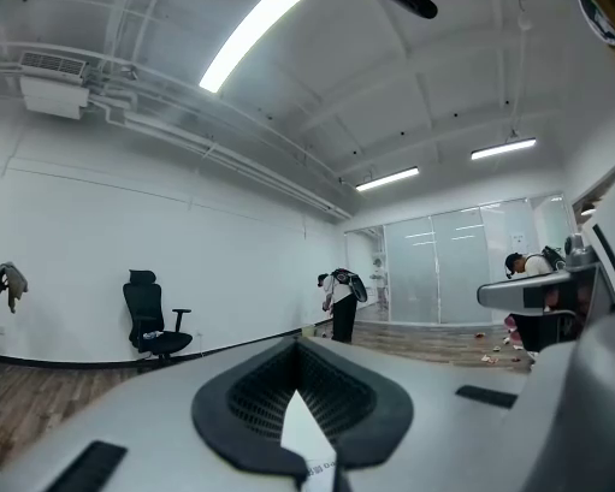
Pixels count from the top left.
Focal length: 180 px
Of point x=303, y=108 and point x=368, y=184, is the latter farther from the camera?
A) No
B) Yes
B)
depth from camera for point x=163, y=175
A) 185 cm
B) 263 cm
A)
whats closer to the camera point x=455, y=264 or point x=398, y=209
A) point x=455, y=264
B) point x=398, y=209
A)
